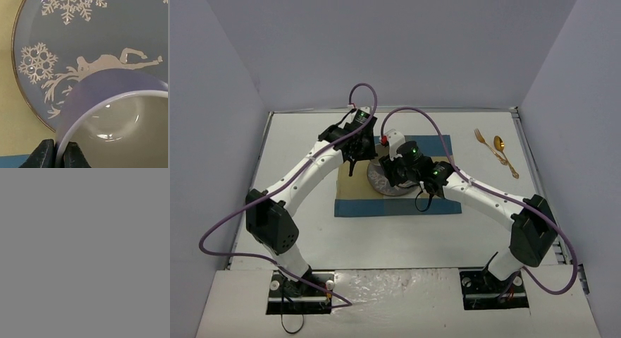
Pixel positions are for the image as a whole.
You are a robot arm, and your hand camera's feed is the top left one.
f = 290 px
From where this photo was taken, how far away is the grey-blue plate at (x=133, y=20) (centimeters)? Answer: 32.8
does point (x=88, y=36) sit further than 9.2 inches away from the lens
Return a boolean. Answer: True
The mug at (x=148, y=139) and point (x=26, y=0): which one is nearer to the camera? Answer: mug at (x=148, y=139)
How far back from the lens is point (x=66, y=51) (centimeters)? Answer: 31.7
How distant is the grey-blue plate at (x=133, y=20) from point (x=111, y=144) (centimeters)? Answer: 16.7
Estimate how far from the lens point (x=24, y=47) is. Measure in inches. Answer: 11.9
